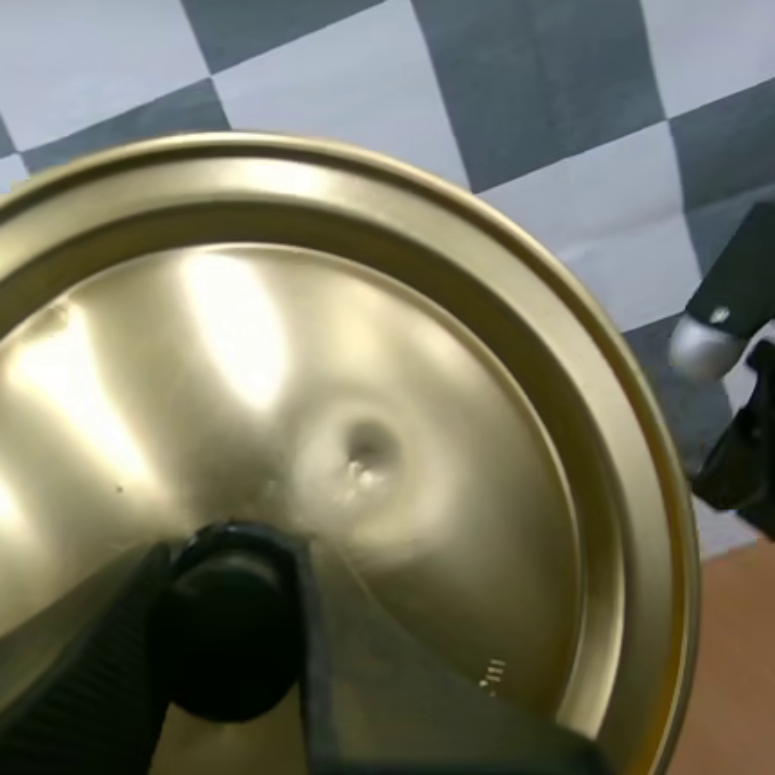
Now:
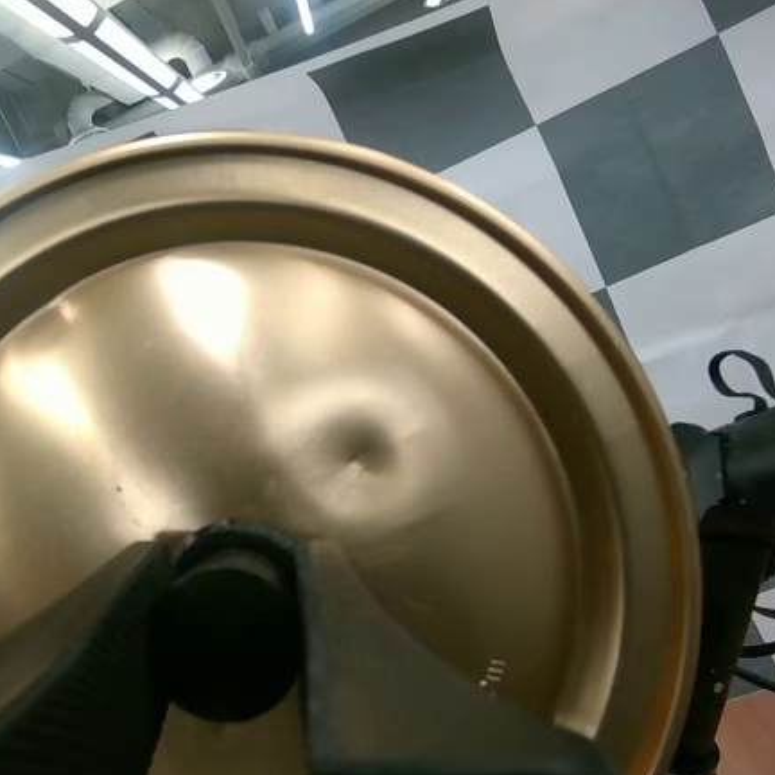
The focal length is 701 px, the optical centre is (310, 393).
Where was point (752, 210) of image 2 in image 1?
[629, 119]
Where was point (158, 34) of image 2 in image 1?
out of view
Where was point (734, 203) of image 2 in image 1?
[612, 109]
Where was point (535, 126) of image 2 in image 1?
out of view
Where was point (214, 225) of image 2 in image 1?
moved
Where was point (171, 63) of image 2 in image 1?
out of view
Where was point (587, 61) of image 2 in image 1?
out of view
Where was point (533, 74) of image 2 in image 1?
out of view
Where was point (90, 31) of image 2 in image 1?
out of view
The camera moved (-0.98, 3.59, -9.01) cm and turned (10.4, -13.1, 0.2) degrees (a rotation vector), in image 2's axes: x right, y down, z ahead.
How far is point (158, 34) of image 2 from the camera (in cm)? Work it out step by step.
Same point in image 1: out of view, so can't triangulate
Estimated depth ~ 435.0 cm
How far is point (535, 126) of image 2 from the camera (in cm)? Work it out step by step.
Same point in image 1: out of view, so can't triangulate
Estimated depth ~ 61.6 cm
